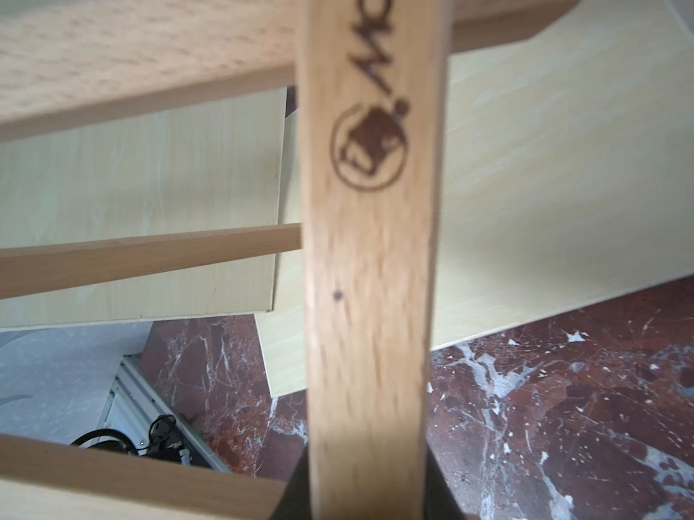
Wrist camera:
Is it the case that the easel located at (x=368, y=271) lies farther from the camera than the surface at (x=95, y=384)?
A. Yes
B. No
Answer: B
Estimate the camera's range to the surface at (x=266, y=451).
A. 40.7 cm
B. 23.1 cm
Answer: A
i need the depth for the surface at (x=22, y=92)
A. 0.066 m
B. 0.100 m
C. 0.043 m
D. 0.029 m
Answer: A
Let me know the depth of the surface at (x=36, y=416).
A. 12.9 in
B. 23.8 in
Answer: B
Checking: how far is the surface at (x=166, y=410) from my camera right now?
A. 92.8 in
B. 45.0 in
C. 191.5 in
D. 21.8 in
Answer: D
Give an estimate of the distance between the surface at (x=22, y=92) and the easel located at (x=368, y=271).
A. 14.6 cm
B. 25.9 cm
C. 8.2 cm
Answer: C
